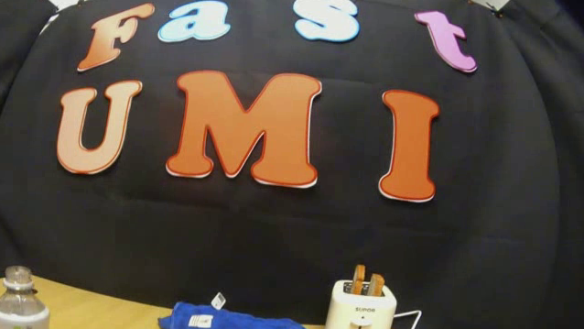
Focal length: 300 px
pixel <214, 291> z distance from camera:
60.4cm.
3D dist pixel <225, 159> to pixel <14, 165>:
72.9cm.
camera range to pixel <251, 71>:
70.3cm.
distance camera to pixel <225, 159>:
65.3cm.
